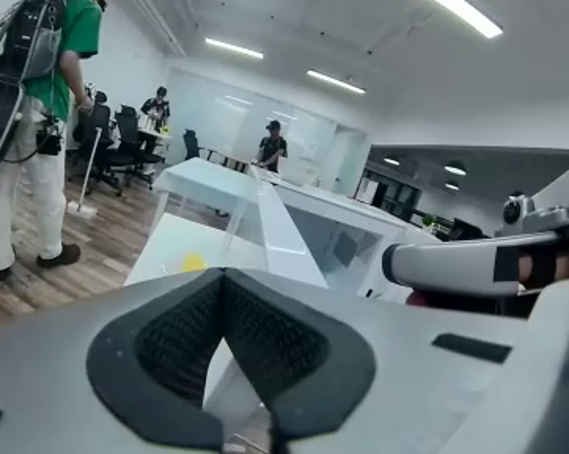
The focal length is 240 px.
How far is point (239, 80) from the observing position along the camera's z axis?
4501 millimetres

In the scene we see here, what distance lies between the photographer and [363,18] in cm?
298.9

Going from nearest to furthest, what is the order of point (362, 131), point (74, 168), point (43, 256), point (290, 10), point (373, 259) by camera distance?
point (373, 259) < point (43, 256) < point (74, 168) < point (290, 10) < point (362, 131)

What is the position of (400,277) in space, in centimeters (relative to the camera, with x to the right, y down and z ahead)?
(7.3, 3.4, 15.6)

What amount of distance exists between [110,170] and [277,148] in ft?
7.762

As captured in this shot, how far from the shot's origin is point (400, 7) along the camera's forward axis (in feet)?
8.161

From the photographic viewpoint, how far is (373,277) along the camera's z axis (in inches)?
22.61

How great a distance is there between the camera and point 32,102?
52.8cm

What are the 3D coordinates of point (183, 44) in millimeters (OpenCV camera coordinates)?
(-2155, -4073, 3940)

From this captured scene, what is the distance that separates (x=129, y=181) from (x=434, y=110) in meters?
5.306

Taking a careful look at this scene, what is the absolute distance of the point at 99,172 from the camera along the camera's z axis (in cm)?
233.9

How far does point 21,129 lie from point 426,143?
5213 millimetres

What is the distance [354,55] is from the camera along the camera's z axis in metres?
4.287

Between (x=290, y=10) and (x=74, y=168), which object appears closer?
(x=74, y=168)

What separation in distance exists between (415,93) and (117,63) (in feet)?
18.821

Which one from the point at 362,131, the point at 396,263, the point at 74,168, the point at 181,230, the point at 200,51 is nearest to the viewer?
the point at 396,263

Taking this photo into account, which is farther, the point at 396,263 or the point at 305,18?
the point at 305,18

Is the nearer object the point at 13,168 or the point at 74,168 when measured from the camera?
the point at 13,168

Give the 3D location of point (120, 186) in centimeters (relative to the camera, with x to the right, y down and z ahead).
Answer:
(-208.0, -42.5, 254.8)

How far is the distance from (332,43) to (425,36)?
1.937 metres

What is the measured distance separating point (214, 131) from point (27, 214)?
13.963 ft

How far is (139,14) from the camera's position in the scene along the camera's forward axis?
2478mm

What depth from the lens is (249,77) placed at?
14.822ft
